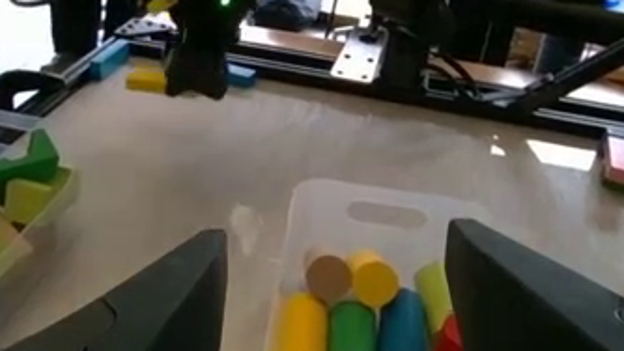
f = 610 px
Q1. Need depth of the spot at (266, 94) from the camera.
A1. 72.3 centimeters.

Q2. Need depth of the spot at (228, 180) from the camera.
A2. 56.6 centimeters.

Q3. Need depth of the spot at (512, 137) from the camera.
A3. 70.3 centimeters.

